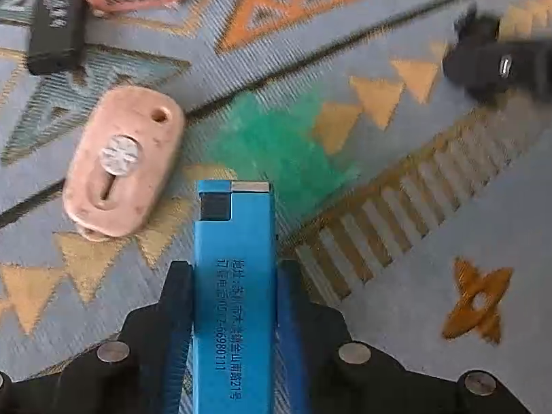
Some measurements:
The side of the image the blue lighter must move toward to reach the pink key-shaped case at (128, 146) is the left.
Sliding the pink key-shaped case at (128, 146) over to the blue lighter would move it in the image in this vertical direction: down.
